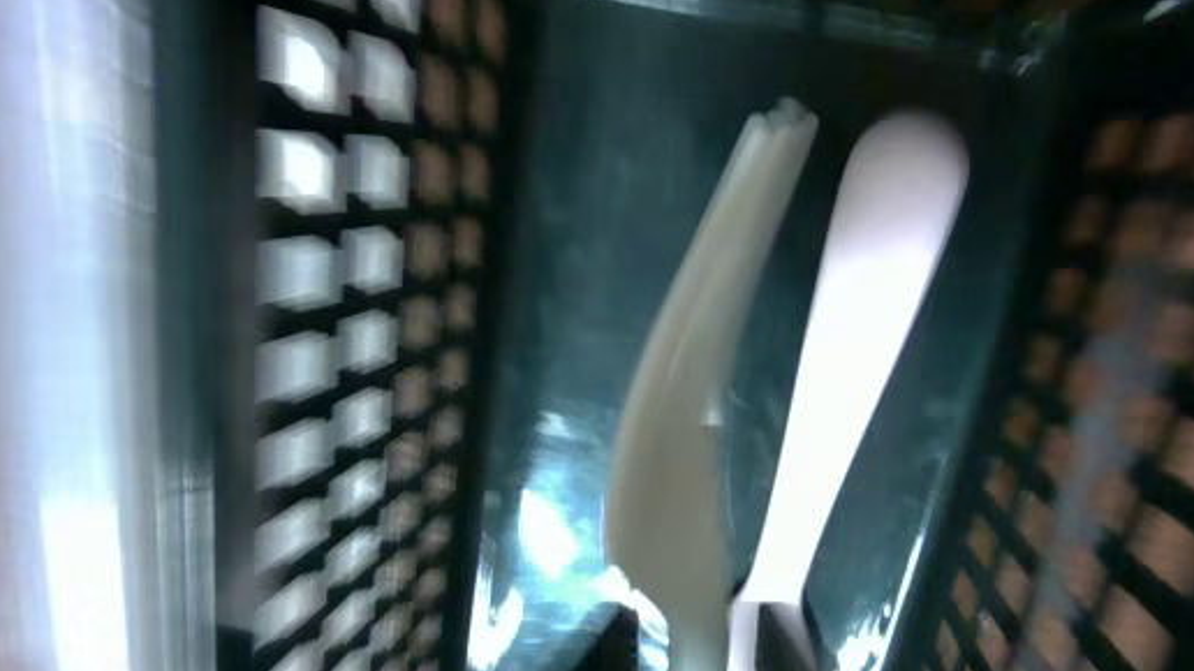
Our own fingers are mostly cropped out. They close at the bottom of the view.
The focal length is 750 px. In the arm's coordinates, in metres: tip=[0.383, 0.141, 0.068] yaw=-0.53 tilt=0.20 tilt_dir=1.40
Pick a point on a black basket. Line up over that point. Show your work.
Black basket: at (1174, 327)
Going straight down, the gripper lands at: (715, 470)
Offset right in the image ≈ 0.065 m
Offset up in the image ≈ 0.040 m
Image right, in the arm's axes = (cos(yaw), sin(yaw)) = (cos(-0.53), sin(-0.53)) = (0.863, -0.506)
Image up, in the arm's axes = (-sin(yaw), cos(yaw)) = (0.506, 0.863)
Move = offset right × image right + offset up × image up = 0.065 × (0.863, -0.506) + 0.040 × (0.506, 0.863) = (0.076, 0.002) m
Target = tip + move = (0.383, 0.141) + (0.076, 0.002) = (0.459, 0.143) m
Distance to move = √(0.076² + 0.002²) = 0.076 m
Lined up already (within 0.02 m)? 0.076 ≥ 0.02, so no
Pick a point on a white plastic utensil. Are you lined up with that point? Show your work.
White plastic utensil: at (901, 188)
Going straight down, the gripper lands at: (715, 470)
Offset right in the image ≈ 0.035 m
Offset up in the image ≈ 0.059 m
Image right, in the arm's axes = (cos(yaw), sin(yaw)) = (cos(-0.53), sin(-0.53)) = (0.863, -0.506)
Image up, in the arm's axes = (-sin(yaw), cos(yaw)) = (0.506, 0.863)
Move = offset right × image right + offset up × image up = 0.035 × (0.863, -0.506) + 0.059 × (0.506, 0.863) = (0.060, 0.033) m
Target = tip + move = (0.383, 0.141) + (0.060, 0.033) = (0.443, 0.174) m
Distance to move = √(0.060² + 0.033²) = 0.068 m
Lined up (within 0.02 m)? 0.068 ≥ 0.02, so no
